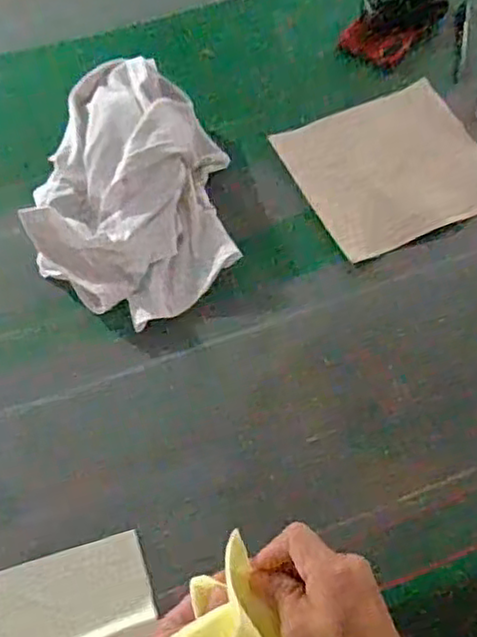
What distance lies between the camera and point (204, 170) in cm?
77.7

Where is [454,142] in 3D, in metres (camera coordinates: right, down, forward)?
(0.251, -0.202, 0.819)

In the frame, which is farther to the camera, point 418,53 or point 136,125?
point 418,53

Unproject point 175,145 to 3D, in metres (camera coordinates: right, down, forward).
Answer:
(-0.066, -0.178, 0.728)

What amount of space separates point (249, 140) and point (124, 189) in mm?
187

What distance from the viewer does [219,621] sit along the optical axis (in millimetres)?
420

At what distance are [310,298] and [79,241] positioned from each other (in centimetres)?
23.7

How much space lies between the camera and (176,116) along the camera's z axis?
2.456 feet

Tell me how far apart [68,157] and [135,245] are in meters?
0.114

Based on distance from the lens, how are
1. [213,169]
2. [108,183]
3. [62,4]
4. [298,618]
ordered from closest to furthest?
[298,618]
[108,183]
[213,169]
[62,4]

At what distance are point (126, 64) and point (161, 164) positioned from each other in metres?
0.147

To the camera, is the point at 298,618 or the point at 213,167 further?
the point at 213,167

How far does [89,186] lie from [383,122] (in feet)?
1.183

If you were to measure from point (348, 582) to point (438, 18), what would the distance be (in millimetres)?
737

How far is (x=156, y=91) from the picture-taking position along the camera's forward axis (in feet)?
2.527

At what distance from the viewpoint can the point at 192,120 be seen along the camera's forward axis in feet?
2.540

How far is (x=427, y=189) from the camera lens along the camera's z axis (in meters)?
0.818

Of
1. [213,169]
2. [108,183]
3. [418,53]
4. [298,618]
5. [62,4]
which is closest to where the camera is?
[298,618]

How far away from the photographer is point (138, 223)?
696 millimetres

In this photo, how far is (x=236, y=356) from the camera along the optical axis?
2.259 ft

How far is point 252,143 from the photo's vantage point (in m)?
0.806

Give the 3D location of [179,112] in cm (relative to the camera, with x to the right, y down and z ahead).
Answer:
(-6.4, -22.0, 75.9)

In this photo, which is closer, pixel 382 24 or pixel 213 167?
pixel 213 167
